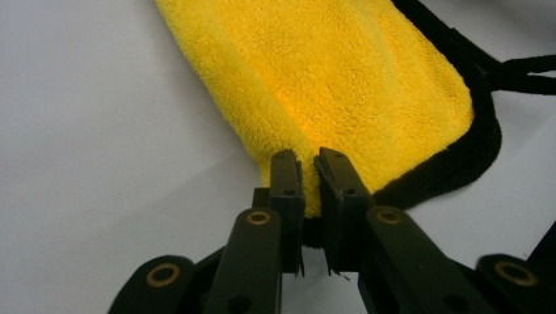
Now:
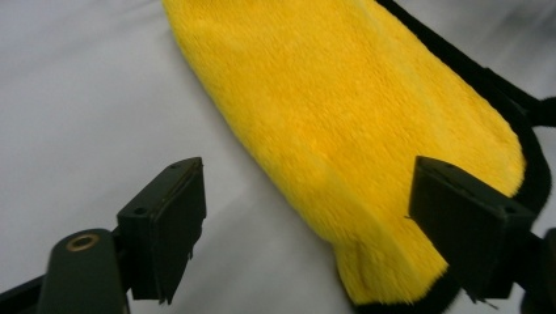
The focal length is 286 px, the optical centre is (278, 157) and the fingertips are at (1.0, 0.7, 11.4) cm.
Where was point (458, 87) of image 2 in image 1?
[417, 43]
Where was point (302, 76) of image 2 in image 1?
[257, 15]
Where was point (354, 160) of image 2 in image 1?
[293, 97]
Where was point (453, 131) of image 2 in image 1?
[401, 82]
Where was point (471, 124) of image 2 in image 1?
[422, 79]
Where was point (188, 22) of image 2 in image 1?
out of view
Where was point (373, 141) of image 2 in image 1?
[316, 82]
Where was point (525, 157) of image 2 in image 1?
[473, 111]
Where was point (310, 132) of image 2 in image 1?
[254, 66]
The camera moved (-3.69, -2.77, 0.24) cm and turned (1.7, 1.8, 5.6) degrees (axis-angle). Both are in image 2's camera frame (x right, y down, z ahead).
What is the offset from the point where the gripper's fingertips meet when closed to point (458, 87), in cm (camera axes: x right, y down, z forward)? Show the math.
In image 1: (417, 43)
Lens distortion: small
Corrected for the turn = (417, 43) rotated by (-1.7, -1.8, -5.6) degrees = (394, 42)
Disparity in x = 394 - 458 = -64 px
Pixels from centre = 394 - 278 = 116 px
Depth = (focal length * move right - pixels from centre * move ahead) / disparity = (286 * (-3.69) - 116 * 0.24) / (-64) = (-1055.34 - 27.84) / (-64) = -1083.18 / (-64) = 16.9 cm
Right of the camera = (x - centre x) * depth / focal length = (458 - 278) * 16.9 / 286 = 10.6 cm
Down from the camera = (y - centre y) * depth / focal length = (87 - 157) * 16.9 / 286 = -4.1 cm
From the fingertips = (right, down, depth) - fingertips = (10.6, -4.1, 16.9) - (1.0, 0.7, 11.4) = (9.6, -4.8, 5.5) cm
Between the fingers? no
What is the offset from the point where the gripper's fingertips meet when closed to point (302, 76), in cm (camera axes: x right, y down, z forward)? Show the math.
In image 1: (257, 15)
Lens distortion: small
Corrected for the turn = (257, 15) rotated by (-1.7, -1.8, -5.6) degrees = (235, 28)
Disparity in x = 235 - 302 = -67 px
Pixels from centre = 235 - 278 = -43 px
Depth = (focal length * move right - pixels from centre * move ahead) / disparity = (286 * (-3.69) - (-43) * 0.24) / (-67) = (-1055.34 - (-10.32)) / (-67) = -1045.02 / (-67) = 15.6 cm
Right of the camera = (x - centre x) * depth / focal length = (302 - 278) * 15.6 / 286 = 1.3 cm
Down from the camera = (y - centre y) * depth / focal length = (76 - 157) * 15.6 / 286 = -4.4 cm
From the fingertips = (right, down, depth) - fingertips = (1.3, -4.4, 15.6) - (1.0, 0.7, 11.4) = (0.3, -5.1, 4.2) cm
Between the fingers? no
